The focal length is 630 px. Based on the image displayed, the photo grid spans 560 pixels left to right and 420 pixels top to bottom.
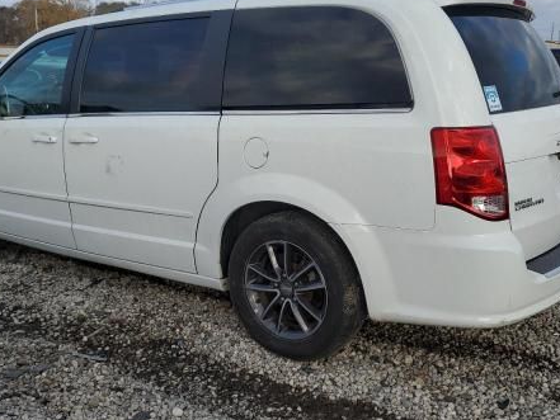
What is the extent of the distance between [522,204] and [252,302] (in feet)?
4.85

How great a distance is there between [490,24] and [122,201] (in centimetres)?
232

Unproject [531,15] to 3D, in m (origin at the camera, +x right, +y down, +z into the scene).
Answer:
(1.47, -1.14, 3.72)

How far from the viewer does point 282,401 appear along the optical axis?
10.0 ft

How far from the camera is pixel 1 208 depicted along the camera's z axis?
469 cm

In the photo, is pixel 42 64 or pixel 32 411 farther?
pixel 42 64

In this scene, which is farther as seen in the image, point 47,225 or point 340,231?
point 47,225

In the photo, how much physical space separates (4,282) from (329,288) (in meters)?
2.76

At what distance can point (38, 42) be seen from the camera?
4.42 m

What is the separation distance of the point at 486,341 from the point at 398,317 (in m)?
0.87

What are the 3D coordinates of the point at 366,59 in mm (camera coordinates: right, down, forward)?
(412, -723, 3008)

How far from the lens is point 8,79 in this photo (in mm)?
4585

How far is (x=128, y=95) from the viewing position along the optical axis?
3824mm

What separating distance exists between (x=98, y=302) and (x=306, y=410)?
188 cm

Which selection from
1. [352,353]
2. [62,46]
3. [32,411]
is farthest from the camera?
[62,46]

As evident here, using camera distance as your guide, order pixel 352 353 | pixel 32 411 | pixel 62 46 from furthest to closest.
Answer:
1. pixel 62 46
2. pixel 352 353
3. pixel 32 411

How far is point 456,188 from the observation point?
110 inches

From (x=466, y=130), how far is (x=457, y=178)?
8.5 inches

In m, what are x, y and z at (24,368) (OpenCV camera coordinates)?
(-1.37, 0.85, 3.35)

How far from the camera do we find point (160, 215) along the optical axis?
3.72 meters

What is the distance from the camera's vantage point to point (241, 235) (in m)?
3.42

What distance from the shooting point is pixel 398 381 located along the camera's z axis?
10.6ft
